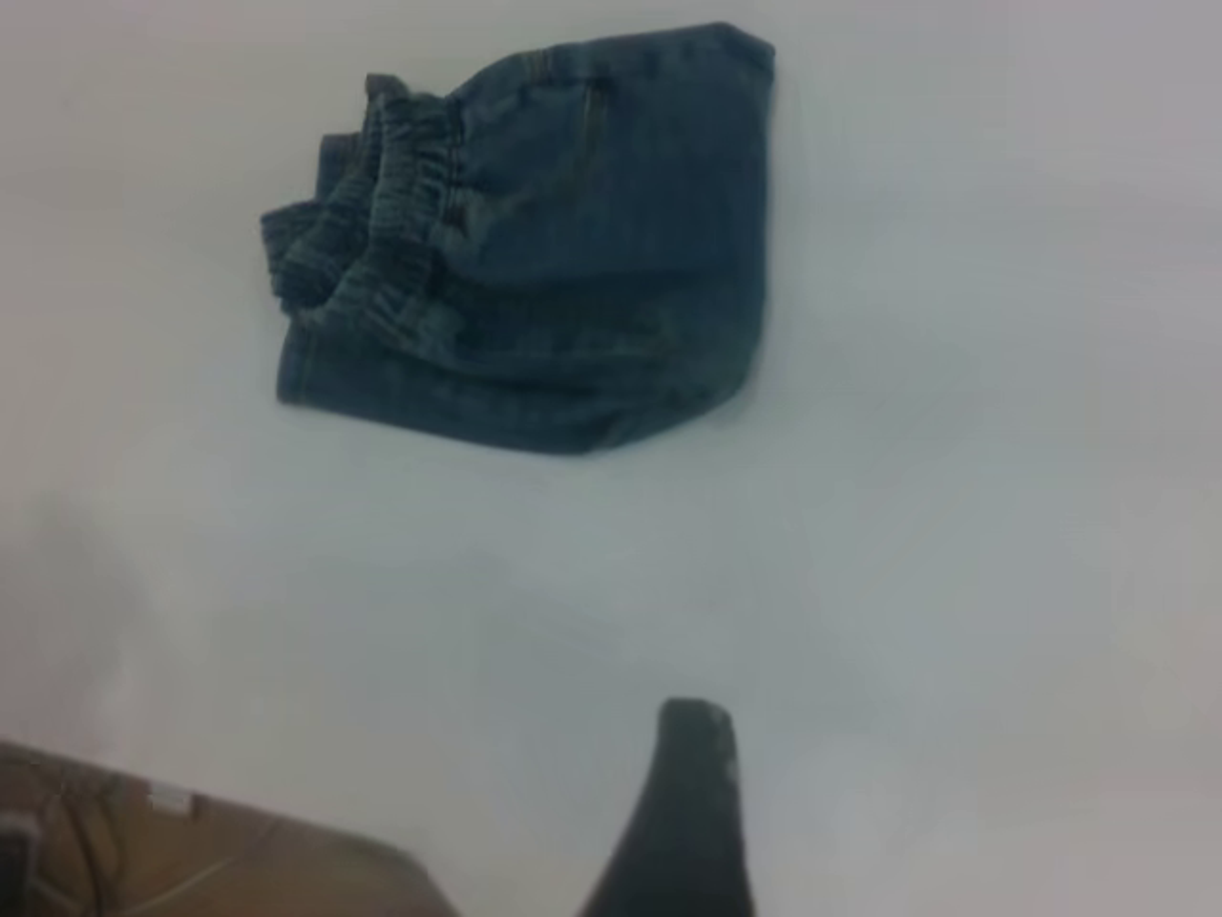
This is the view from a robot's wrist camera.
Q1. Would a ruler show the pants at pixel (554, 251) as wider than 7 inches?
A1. Yes.

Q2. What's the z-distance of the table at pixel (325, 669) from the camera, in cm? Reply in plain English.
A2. The camera sees the table at pixel (325, 669) at a depth of 60.1 centimeters.

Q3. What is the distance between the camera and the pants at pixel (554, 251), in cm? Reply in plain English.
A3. The pants at pixel (554, 251) has a depth from the camera of 61.0 centimeters.

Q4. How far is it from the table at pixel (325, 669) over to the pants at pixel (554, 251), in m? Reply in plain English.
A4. Straight-line distance, the table at pixel (325, 669) to the pants at pixel (554, 251): 0.248 meters.

